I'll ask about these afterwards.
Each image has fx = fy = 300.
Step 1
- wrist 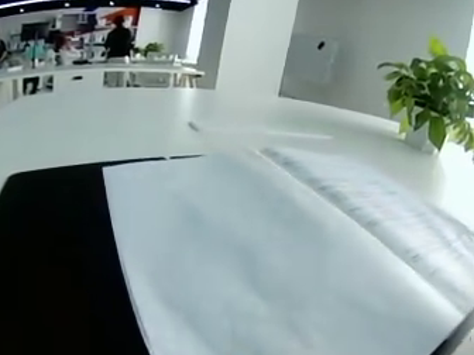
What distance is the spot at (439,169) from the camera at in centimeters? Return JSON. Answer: {"value_cm": 60}
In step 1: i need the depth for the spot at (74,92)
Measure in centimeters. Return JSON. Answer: {"value_cm": 81}
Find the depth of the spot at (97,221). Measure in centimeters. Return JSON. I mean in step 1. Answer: {"value_cm": 20}
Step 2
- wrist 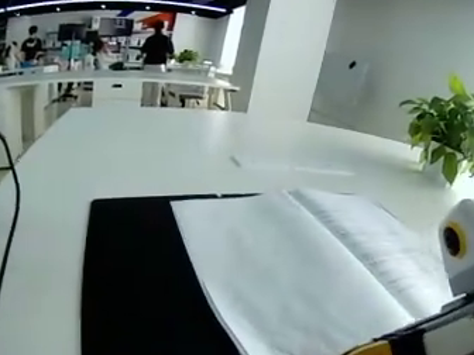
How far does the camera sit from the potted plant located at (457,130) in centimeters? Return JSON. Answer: {"value_cm": 73}
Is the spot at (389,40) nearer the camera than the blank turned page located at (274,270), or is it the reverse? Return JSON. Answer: {"value": "blank turned page located at (274,270)"}
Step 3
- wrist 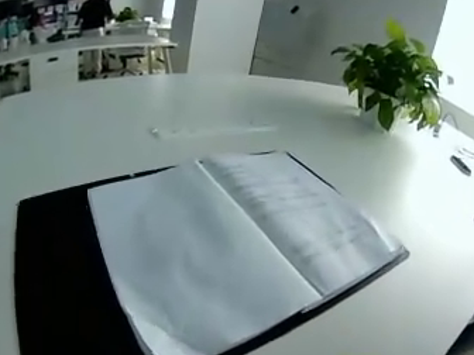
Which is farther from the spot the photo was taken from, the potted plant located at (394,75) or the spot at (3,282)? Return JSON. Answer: {"value": "potted plant located at (394,75)"}
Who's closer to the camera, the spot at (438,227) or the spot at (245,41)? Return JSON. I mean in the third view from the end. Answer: {"value": "spot at (438,227)"}
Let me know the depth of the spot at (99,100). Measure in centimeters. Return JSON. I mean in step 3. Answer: {"value_cm": 76}
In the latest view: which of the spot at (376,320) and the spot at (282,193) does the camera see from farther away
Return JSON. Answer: {"value": "spot at (282,193)"}
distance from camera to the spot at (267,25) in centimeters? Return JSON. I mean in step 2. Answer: {"value_cm": 263}
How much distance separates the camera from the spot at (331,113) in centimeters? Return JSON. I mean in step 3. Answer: {"value_cm": 95}
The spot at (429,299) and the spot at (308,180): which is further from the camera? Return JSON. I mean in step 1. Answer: {"value": "spot at (308,180)"}
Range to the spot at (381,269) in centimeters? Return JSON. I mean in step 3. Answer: {"value_cm": 34}
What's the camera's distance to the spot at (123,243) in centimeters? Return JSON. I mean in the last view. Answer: {"value_cm": 32}
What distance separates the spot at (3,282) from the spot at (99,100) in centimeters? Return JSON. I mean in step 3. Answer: {"value_cm": 63}
